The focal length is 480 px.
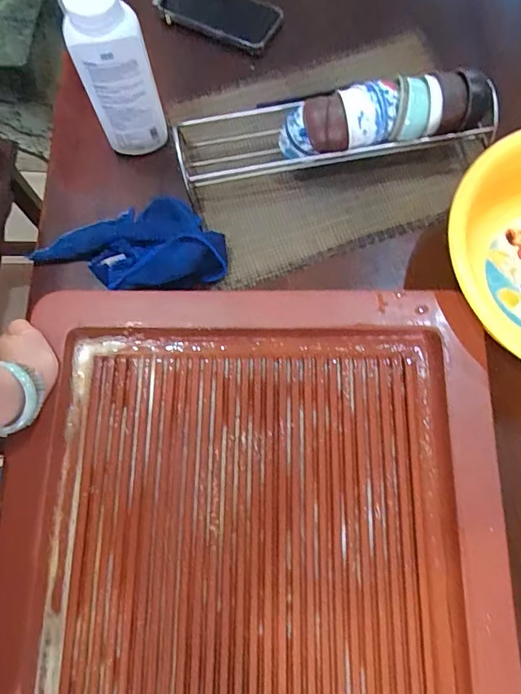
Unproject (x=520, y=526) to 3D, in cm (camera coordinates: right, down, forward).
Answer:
(27.6, 19.1, 51.2)

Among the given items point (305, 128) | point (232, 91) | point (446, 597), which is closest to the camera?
point (446, 597)

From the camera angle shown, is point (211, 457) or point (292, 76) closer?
point (211, 457)

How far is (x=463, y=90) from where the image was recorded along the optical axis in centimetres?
55.1

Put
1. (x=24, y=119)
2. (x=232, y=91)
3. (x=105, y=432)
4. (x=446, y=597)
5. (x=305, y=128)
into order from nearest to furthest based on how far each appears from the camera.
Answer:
(x=446, y=597)
(x=105, y=432)
(x=305, y=128)
(x=232, y=91)
(x=24, y=119)

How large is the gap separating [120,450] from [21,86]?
1.056 meters

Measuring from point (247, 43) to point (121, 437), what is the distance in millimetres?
527

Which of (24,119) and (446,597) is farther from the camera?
(24,119)

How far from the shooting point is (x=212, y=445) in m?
0.480

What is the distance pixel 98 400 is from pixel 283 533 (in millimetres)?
228

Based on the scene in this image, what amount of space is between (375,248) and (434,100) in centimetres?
17.1

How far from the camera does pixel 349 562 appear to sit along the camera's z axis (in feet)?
1.462

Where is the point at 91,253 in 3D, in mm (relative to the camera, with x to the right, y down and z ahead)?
(-194, -107, 557)

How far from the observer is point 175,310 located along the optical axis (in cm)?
51.1

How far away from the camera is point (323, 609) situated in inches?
17.20

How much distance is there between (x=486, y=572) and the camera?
0.431 meters

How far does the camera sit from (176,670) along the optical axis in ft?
1.389

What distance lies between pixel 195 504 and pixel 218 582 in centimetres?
7.3

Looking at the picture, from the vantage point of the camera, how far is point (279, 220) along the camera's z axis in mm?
594

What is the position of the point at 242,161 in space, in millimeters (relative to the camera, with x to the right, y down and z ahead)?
(-21, -218, 571)

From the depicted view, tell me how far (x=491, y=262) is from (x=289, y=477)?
348mm

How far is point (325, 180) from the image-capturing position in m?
0.601
